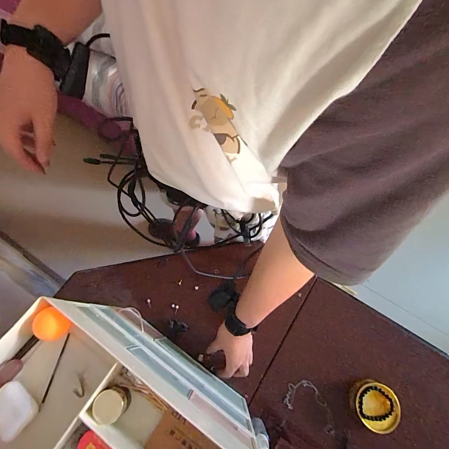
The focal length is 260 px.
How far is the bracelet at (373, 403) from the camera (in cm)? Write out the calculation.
Endpoints: (357, 402), (393, 402)
Real size ≈ 6.9 cm
Size in pixels = 393 − 357 = 36 px
Distance from the camera = focal length × real size ÷ size in pixels = 260 × 6.9 ÷ 36 = 49.8 cm
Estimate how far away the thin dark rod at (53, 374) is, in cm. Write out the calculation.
Endpoints: (69, 332), (40, 407)
Real size ≈ 9.8 cm
Size in pixels = √((69 − 40)² + (407 − 332)²) = 80 px
Distance from the camera = focal length × real size ÷ size in pixels = 260 × 9.8 ÷ 80 = 31.9 cm
